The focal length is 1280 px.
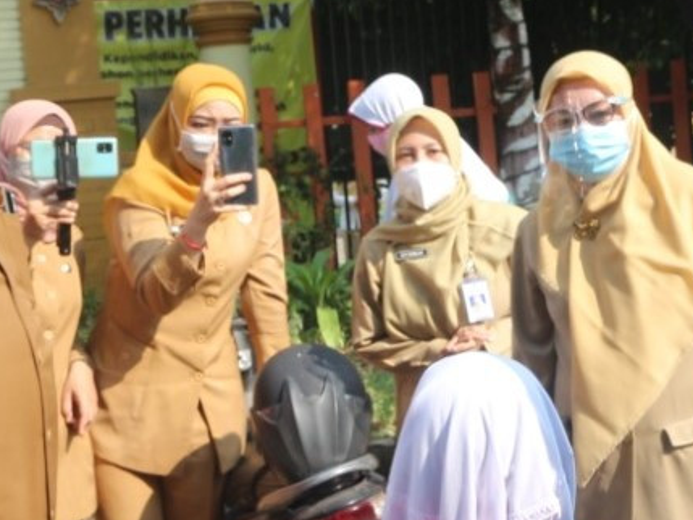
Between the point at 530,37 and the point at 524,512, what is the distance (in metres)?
8.66

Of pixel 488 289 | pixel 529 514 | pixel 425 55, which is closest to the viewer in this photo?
pixel 529 514

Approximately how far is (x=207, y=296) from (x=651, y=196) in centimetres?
127

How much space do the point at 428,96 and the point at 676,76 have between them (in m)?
1.81

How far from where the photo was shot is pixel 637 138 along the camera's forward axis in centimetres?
319

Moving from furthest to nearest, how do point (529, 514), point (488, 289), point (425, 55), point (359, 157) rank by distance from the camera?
point (425, 55) → point (359, 157) → point (488, 289) → point (529, 514)

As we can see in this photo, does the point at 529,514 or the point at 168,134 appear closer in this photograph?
the point at 529,514

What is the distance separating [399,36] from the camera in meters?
9.81

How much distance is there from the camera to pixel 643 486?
2969 mm

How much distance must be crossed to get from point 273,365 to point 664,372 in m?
1.00

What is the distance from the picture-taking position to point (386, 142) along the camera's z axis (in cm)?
415

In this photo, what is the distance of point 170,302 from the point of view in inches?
139

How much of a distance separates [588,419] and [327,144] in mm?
6391

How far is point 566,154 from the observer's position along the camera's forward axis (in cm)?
318

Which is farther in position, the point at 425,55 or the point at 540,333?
the point at 425,55

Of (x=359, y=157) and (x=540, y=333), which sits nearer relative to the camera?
(x=540, y=333)

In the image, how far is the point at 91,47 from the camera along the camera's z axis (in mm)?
8706

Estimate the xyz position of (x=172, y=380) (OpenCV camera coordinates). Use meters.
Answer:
(-0.50, 0.35, 3.65)

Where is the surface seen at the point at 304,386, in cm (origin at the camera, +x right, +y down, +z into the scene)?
(-11, 33, 330)

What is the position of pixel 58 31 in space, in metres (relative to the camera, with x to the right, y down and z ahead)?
(-1.96, -1.56, 8.64)

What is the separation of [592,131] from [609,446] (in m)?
0.75

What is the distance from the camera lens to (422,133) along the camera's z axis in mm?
3927

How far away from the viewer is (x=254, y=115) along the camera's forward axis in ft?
29.3
